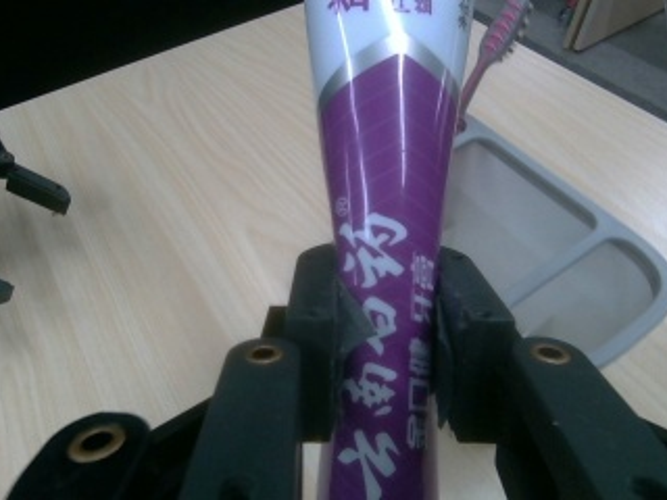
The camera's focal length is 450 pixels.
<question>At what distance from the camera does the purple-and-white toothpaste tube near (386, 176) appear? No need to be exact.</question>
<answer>8 cm</answer>
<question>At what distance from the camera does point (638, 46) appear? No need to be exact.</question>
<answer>160 cm</answer>
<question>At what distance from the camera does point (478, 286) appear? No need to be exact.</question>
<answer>8 cm</answer>
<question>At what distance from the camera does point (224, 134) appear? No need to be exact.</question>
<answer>41 cm</answer>
